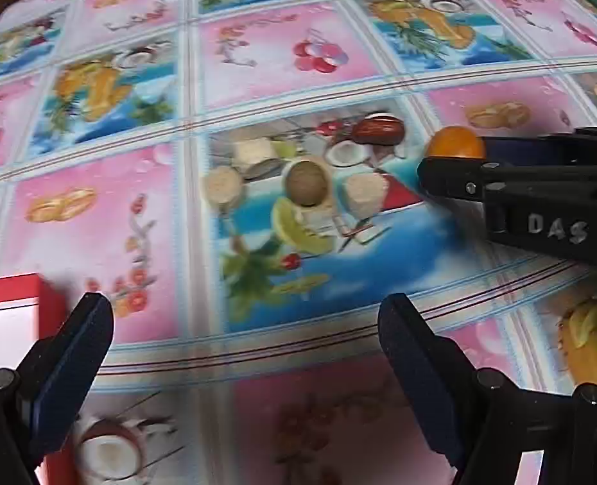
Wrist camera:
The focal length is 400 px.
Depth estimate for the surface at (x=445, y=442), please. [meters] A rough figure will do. approx. 0.07 m
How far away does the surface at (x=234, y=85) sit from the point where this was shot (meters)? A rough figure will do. approx. 0.26 m
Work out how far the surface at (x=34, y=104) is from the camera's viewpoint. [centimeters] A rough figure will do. approx. 28 cm
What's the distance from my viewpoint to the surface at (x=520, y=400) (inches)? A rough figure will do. approx. 3 in
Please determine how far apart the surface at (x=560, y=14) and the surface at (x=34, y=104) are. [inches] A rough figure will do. approx. 21 in
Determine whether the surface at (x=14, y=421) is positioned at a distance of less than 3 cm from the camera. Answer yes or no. no
